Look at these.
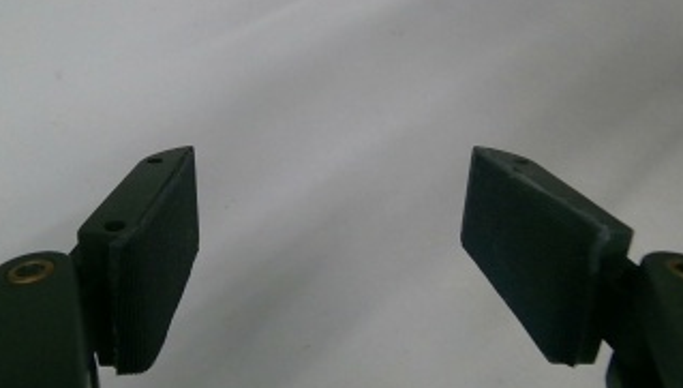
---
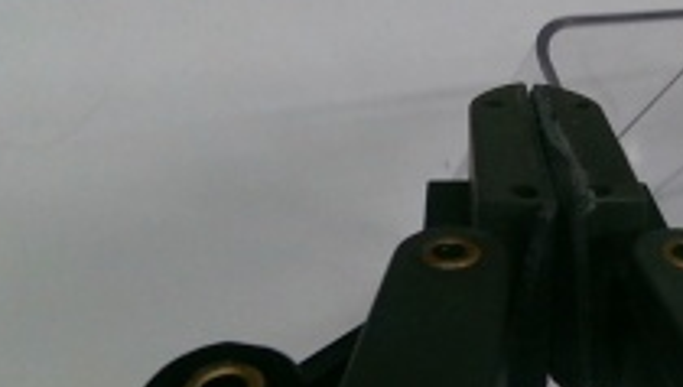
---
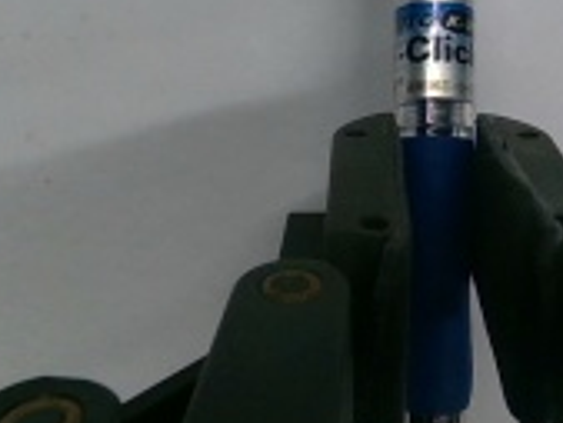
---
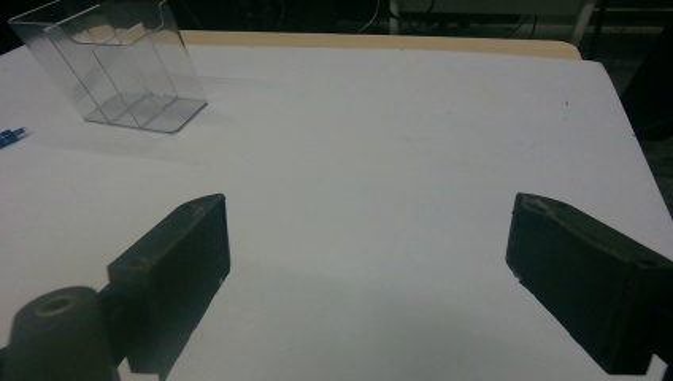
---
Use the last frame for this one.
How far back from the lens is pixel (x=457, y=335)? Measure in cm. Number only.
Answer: 16.9
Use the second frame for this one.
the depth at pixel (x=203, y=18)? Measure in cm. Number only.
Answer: 21.6
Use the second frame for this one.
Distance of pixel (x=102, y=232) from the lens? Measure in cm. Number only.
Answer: 18.5
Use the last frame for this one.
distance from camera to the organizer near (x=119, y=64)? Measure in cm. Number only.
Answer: 27.6
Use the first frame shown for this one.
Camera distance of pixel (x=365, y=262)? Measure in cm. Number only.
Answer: 16.4
